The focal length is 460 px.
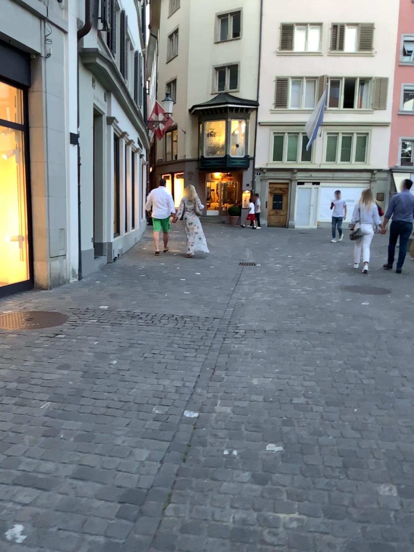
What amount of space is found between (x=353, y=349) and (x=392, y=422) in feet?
4.59

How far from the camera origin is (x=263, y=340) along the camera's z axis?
14.3ft

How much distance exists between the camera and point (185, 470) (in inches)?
90.0

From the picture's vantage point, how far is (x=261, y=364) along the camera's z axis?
3.75 meters

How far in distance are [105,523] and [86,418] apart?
937mm

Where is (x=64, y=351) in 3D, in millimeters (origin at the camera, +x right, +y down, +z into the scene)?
(-1214, 700, 3914)

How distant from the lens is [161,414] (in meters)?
2.88

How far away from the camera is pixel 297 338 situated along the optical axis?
4.42 meters

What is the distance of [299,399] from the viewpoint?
10.2ft

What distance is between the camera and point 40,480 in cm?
216

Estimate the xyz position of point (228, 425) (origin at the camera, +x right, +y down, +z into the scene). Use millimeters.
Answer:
(136, 937, 2758)

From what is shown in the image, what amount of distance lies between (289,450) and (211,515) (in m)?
0.65

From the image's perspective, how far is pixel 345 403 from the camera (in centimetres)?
302

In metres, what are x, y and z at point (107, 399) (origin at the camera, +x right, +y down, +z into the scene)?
(-0.66, 0.86, 3.04)

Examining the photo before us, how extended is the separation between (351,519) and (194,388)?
61.0 inches

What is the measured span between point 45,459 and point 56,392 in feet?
2.65

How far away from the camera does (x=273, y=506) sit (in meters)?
2.00
